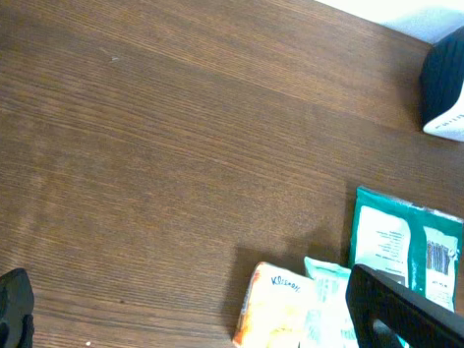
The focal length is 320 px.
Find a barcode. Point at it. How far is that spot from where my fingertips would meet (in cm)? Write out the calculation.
Where the fingertips would meet: at (188, 284), depth ≈ 9.5 cm
Barcode: at (438, 259), depth ≈ 34.2 cm
Ahead = object depth − fingertip depth = 34.2 − 9.5 = 24.7 cm
Right of the fingertips ≈ 26.9 cm
Down from the fingertips ≈ 6.1 cm
Straight-line distance = √(ahead² + right² + down²) = √(24.7² + 26.9² + 6.1²) = 37.0 cm
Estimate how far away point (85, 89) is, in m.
0.31
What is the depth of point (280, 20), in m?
0.39
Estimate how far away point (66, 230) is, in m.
0.28
